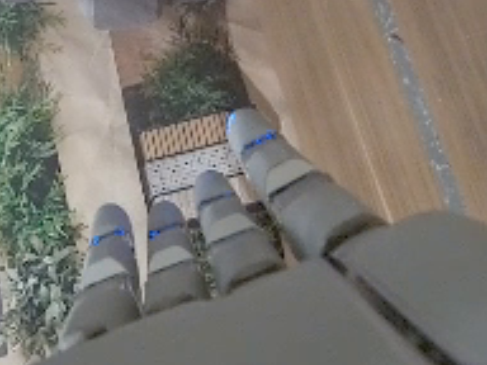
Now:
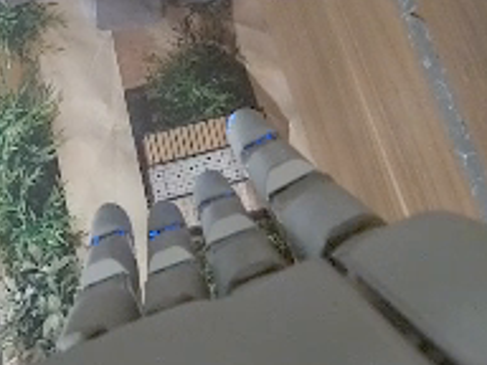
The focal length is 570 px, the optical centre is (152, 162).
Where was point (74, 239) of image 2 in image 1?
[74, 231]
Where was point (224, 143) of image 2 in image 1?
[220, 140]
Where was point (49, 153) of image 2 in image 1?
[50, 149]
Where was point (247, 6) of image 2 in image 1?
[240, 5]
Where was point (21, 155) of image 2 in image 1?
[22, 151]
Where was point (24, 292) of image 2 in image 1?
[26, 282]
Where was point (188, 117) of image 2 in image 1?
[183, 115]
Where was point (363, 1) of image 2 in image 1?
[349, 16]
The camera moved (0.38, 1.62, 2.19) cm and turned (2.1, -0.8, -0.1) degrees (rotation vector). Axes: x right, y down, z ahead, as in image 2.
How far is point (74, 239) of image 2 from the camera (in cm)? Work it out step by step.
Same point in image 1: (74, 231)
Lens distortion: small, but non-square pixels can throw off triangulation
Depth by eye ≈ 52.0 cm
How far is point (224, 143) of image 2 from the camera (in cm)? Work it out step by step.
Same point in image 1: (220, 140)
Lens distortion: small
Corrected for the turn = (220, 140) rotated by (-2.1, 0.8, 0.1) degrees = (228, 161)
Disparity in y = 161 − 143 = 18 px
Pixels from centre = 161 − 162 = -1 px
Depth = (focal length × move down − pixels from centre × move ahead) / disparity = (570 × 1.62 − (-1) × 2.19) / 18 = (923.4 − (-2.19)) / 18 = 925.59 / 18 = 51.4 cm
